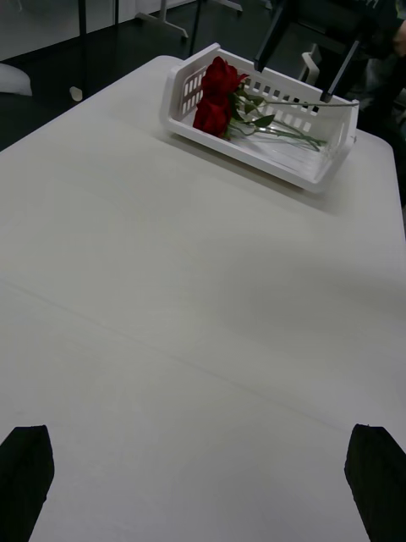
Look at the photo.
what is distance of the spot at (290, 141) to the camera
I'd estimate 784 millimeters.

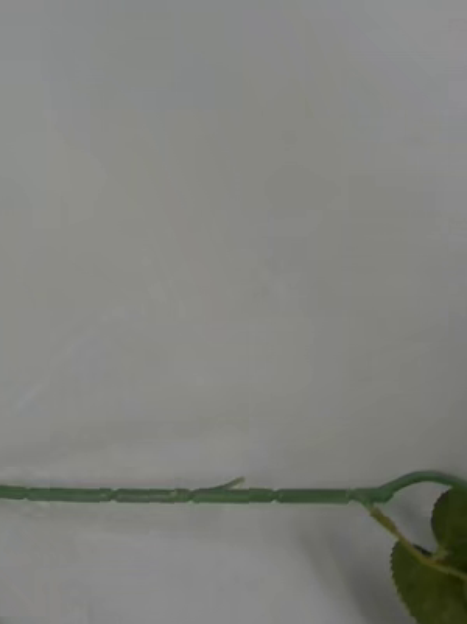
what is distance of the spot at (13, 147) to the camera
I'd estimate 299 millimeters.

